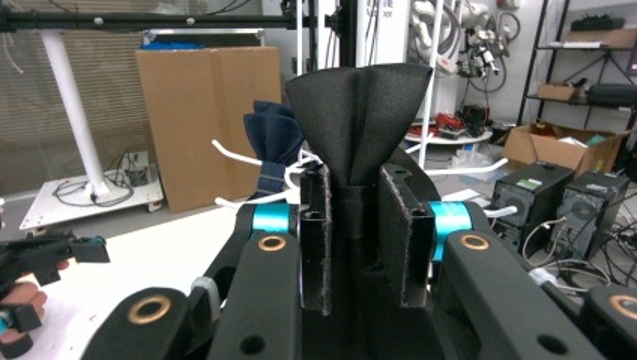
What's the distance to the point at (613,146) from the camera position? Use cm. I'd estimate 210.8 cm.
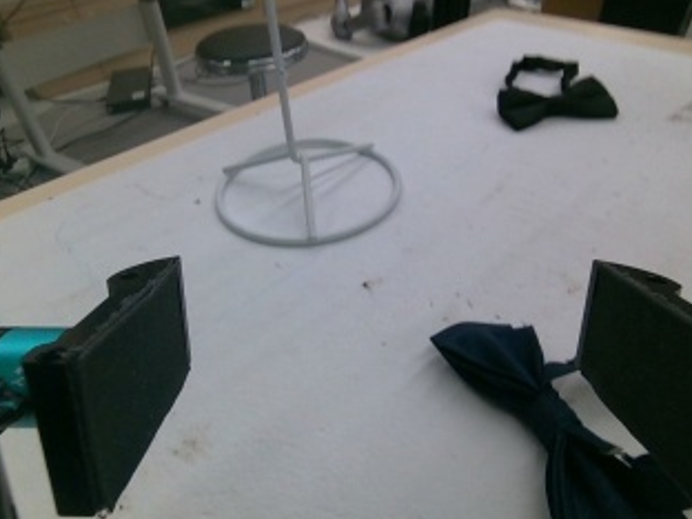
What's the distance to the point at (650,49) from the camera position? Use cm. I'd estimate 53.8 cm.
